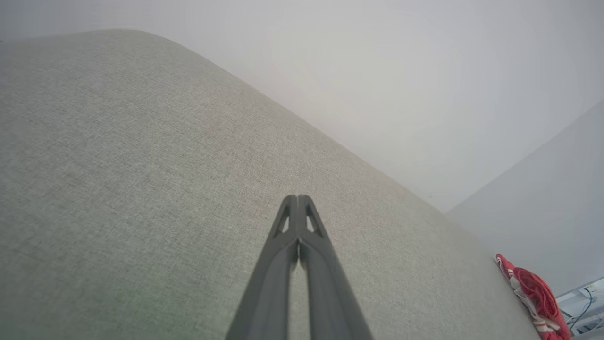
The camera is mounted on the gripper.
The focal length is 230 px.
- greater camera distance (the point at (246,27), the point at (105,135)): The point at (246,27)
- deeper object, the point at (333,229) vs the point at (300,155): The point at (300,155)
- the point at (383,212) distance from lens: 33.8 centimeters
